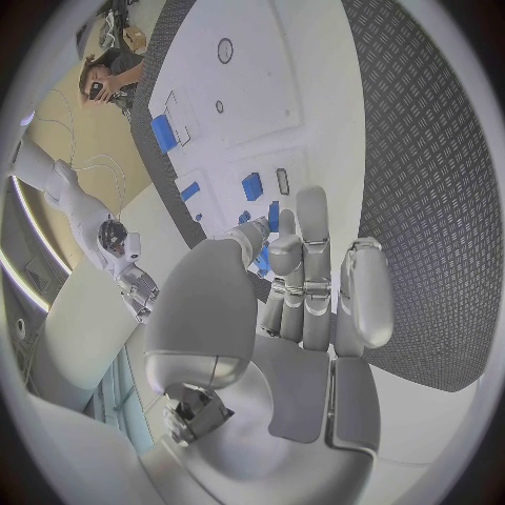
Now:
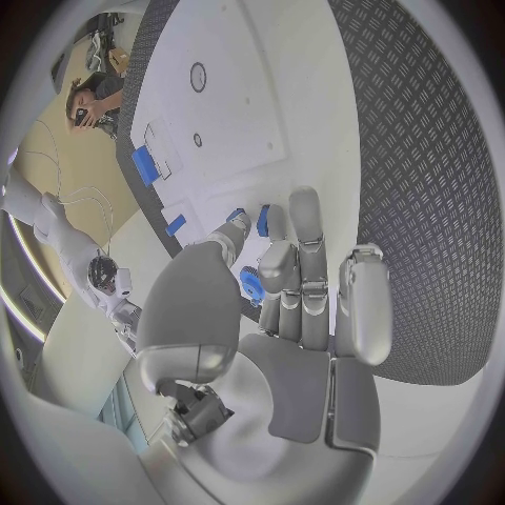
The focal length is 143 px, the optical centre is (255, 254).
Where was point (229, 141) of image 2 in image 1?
[250, 109]
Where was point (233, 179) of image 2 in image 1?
[250, 145]
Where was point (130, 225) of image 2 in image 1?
[142, 198]
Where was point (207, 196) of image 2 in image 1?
[224, 162]
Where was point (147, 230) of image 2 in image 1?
[157, 205]
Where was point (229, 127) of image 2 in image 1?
[251, 96]
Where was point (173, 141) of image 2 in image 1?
[194, 109]
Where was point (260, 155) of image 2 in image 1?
[278, 122]
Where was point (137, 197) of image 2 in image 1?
[150, 168]
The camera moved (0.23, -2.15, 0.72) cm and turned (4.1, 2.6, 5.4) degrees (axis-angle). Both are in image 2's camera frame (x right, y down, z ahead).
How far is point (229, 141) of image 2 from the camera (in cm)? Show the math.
In image 1: (250, 109)
Lens distortion: too large to triangulate
Depth ≈ 10.4 cm
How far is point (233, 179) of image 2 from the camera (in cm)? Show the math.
In image 1: (250, 145)
Lens distortion: too large to triangulate
Depth ≈ 13.3 cm
